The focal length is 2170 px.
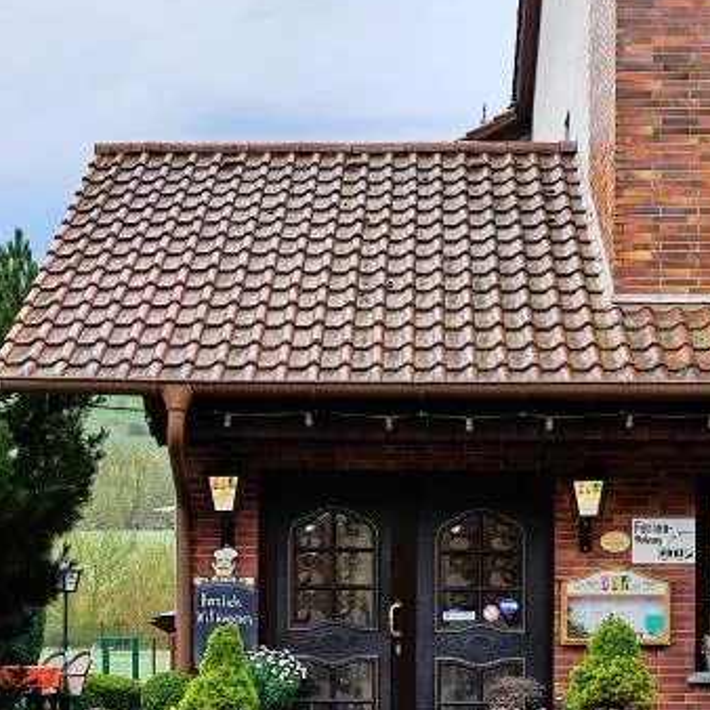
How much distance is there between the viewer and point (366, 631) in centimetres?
1467

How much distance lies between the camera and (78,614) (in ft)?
171

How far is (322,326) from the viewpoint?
14.2m

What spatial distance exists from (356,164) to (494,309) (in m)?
2.79

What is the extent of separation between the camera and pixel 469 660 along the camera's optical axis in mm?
14599

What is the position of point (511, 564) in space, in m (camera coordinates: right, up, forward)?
(1.06, -1.41, 14.67)

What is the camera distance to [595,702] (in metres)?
11.8

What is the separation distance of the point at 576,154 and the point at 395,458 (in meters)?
3.48

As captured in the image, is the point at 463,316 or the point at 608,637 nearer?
the point at 608,637

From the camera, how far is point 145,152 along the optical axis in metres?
17.0

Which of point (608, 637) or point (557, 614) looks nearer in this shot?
point (608, 637)

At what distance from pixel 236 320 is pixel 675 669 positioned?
3.67m

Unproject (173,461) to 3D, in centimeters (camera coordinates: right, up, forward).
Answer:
(-115, -67, 1384)

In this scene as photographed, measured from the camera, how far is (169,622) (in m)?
16.2

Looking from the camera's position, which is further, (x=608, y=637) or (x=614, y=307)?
(x=614, y=307)

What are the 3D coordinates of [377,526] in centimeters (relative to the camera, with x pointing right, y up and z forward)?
(15, -116, 1471)

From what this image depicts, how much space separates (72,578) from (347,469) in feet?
19.0

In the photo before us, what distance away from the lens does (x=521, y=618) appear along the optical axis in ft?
48.0

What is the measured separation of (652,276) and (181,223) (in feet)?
11.6

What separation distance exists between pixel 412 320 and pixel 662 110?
2.21 metres

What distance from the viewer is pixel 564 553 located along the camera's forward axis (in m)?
14.3
